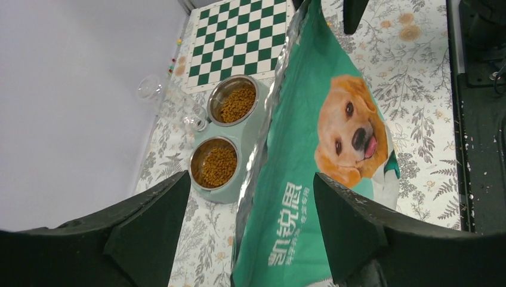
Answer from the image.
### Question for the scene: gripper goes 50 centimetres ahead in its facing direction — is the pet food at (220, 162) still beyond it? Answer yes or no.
No

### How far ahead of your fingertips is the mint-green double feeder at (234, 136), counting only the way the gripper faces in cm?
Looking down the gripper's axis, the fingertips are behind the mint-green double feeder at (234, 136) by 29.1 centimetres.

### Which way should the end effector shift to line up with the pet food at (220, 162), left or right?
With respect to the fingers, the pet food at (220, 162) is located on the left.

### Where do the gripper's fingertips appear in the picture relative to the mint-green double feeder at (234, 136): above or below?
The gripper's fingertips appear below the mint-green double feeder at (234, 136) in the picture.

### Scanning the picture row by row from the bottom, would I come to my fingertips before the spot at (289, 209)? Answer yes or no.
No.

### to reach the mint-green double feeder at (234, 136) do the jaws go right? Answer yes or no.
No

